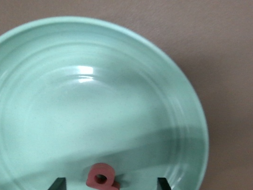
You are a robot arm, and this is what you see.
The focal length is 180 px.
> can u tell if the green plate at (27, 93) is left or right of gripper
Left.
